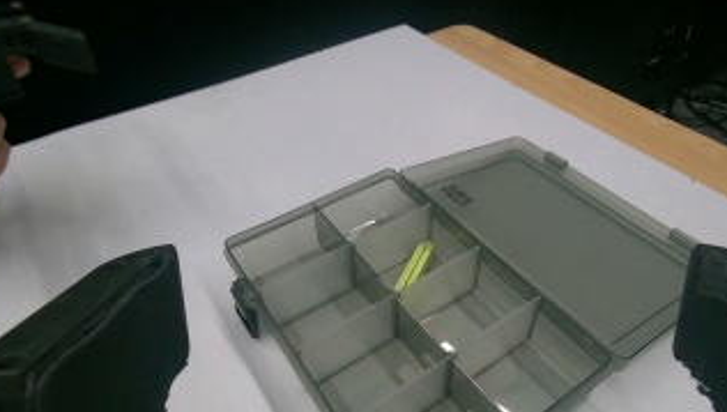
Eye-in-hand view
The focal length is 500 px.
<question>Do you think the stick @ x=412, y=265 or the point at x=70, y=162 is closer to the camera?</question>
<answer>stick @ x=412, y=265</answer>
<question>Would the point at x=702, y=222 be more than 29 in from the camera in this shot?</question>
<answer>no</answer>
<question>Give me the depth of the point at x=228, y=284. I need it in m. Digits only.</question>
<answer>0.346</answer>
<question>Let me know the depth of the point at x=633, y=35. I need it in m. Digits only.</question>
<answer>1.446</answer>
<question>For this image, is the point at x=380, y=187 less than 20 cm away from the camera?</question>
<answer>no</answer>
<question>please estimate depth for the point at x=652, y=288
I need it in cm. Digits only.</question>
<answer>31.3</answer>
